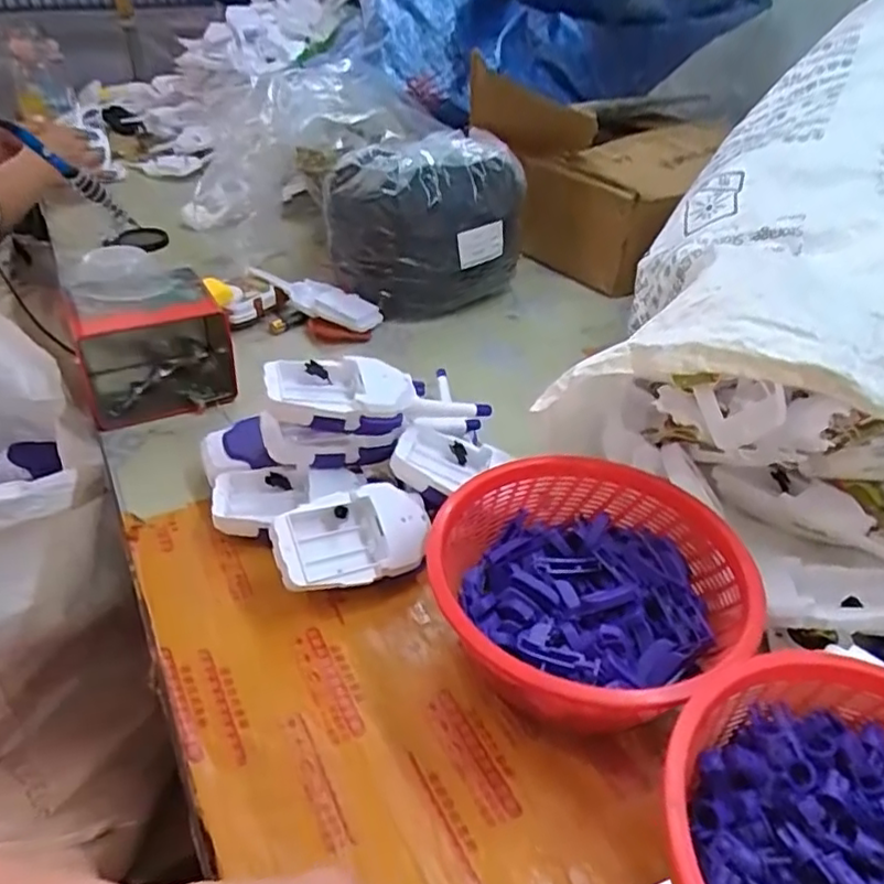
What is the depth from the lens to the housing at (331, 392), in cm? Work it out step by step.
Edge pixels: (266, 394), (414, 386)
Real size across the view ~ 10.7 cm
Size in pixels = sqrt((414 - 266)**2 + (394 - 386)**2) = 148 px
Focal length ~ 670 px
Distance = focal length * real size / size in pixels = 670 * 10.7 / 148 = 48.4 cm
